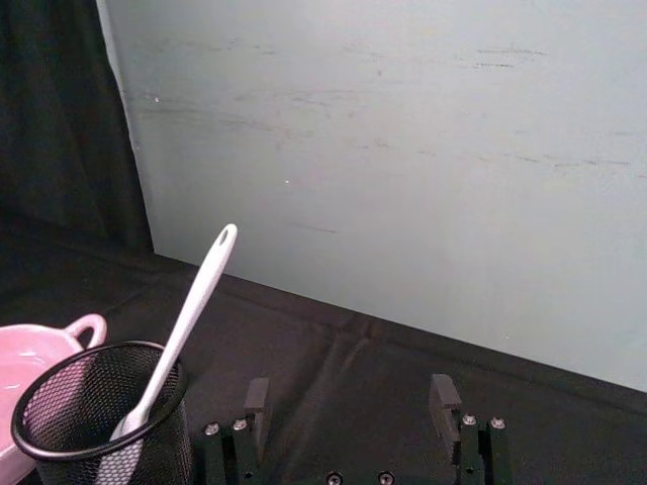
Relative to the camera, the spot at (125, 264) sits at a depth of 57 centimetres.
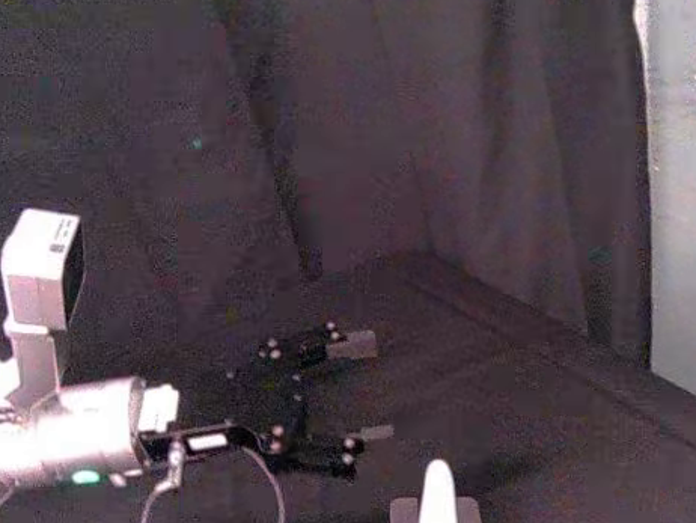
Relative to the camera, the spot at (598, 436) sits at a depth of 43 centimetres.
